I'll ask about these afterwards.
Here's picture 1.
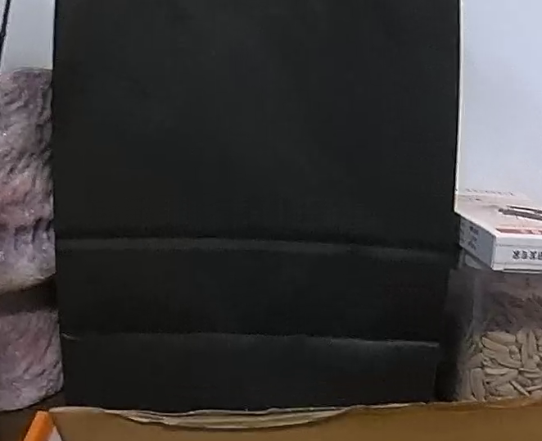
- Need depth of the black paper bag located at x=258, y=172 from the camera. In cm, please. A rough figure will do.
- roughly 38 centimeters
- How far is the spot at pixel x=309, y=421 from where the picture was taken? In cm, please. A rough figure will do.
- roughly 28 centimeters
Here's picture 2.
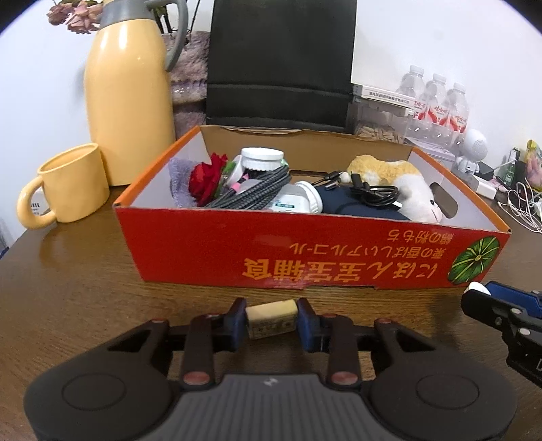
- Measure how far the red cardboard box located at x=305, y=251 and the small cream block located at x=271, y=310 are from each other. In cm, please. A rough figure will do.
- roughly 4 centimeters
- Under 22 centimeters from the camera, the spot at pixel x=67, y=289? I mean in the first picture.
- no
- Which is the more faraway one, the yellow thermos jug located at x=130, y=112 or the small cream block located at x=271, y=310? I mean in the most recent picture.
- the yellow thermos jug
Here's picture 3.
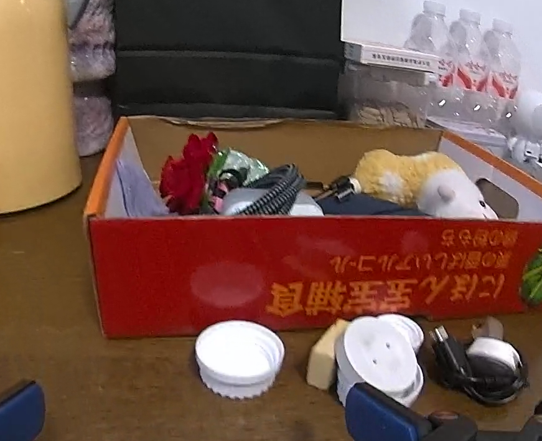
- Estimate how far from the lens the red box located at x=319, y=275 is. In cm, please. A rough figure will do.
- roughly 23 centimeters
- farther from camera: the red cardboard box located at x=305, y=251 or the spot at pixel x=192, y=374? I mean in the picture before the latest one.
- the red cardboard box located at x=305, y=251
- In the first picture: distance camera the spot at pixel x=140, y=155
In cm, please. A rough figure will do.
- roughly 37 centimeters
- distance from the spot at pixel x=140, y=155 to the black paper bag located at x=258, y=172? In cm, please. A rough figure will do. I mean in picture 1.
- roughly 7 centimeters
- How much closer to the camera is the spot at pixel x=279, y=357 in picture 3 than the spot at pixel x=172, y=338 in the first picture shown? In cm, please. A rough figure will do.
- 18 centimeters
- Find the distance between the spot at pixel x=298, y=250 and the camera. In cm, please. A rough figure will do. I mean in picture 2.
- roughly 16 centimeters
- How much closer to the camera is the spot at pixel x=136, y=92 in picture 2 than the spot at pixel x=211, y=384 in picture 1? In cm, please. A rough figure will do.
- 14 centimeters
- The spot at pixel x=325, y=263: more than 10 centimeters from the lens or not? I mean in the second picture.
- yes
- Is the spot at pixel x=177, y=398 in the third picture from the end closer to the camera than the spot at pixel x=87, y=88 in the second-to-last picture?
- no
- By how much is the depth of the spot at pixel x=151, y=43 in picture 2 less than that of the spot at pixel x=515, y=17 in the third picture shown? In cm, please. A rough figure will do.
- 40 centimeters
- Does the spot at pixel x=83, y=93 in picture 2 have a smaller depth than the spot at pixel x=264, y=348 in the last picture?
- no
